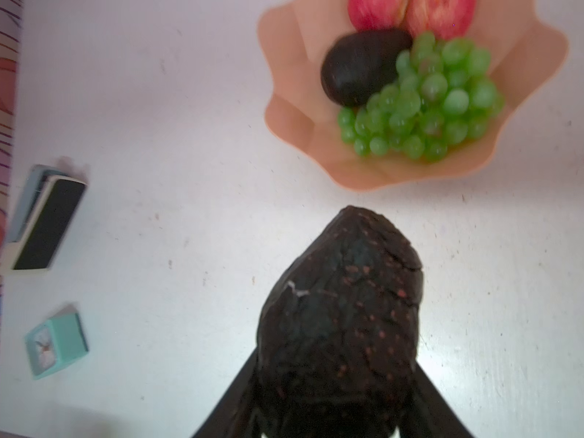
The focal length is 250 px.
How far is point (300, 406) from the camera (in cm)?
6.2
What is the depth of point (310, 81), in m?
0.265
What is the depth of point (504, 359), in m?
0.228
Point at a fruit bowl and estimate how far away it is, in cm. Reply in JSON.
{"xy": [299, 29], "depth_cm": 25.5}
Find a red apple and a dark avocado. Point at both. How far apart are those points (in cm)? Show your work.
Red apple: at (445, 17), depth ≈ 20.7 cm
Dark avocado: at (357, 69), depth ≈ 22.1 cm
Gap in the image plane ≈ 8.0 cm
Depth gap = 22.1 - 20.7 = 1.4 cm
Distance = √(gap in the image plane² + depth gap²) = √(8.0² + 1.4²) = 8.1 cm
